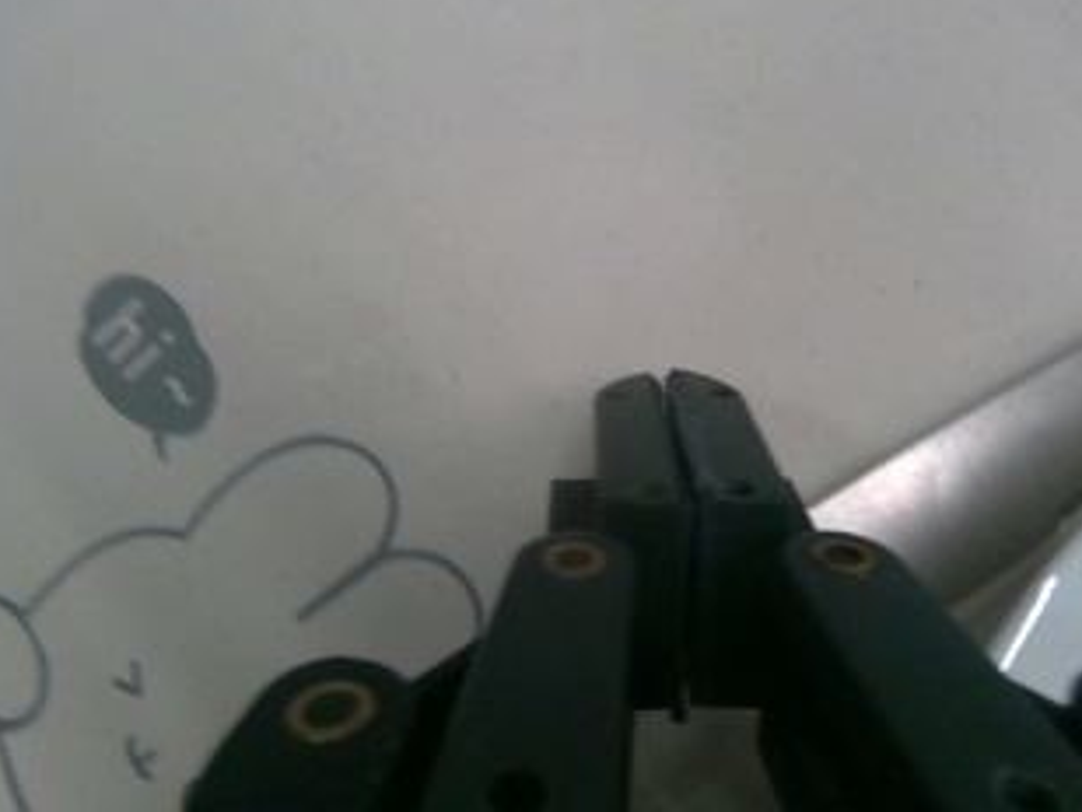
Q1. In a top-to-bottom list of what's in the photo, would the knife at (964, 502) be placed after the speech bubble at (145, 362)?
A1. yes

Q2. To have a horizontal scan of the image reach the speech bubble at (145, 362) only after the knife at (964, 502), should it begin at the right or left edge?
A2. right

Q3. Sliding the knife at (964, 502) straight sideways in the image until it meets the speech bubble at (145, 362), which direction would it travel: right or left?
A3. left

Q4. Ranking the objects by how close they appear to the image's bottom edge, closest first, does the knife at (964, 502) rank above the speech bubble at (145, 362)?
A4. yes

